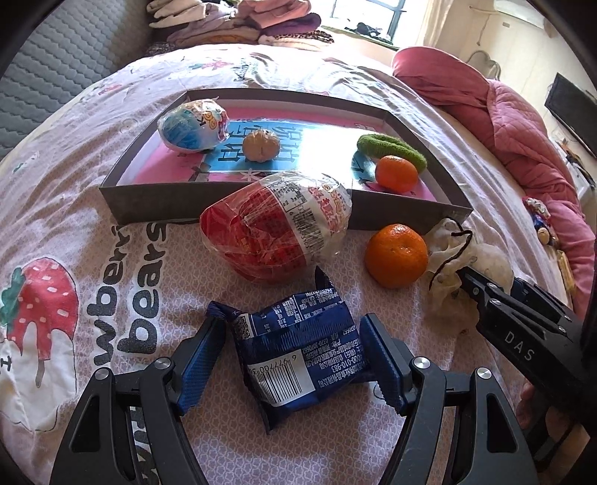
Operator: Reading this image like a line of English text, which would you reach first, the green scrunchie or the red-and-white wrapped egg near (x=276, y=230)?
[1] the green scrunchie [2] the red-and-white wrapped egg
Robot: 2
Operator: To slide the green scrunchie to the nearest side edge of the photo, which way should it move, left or right?
[1] right [2] left
Robot: 1
Operator: In the camera's view, should the gripper head left or right to get from the blue wrapped egg near (x=192, y=127) to the blue snack packet near (x=298, y=354)?
[1] left [2] right
Robot: 2
Operator: Camera's view: is rightward or leftward the way to push the blue snack packet near (x=298, y=354) so it ends up touching the blue wrapped egg near (x=192, y=127)?
[1] rightward [2] leftward
Robot: 2
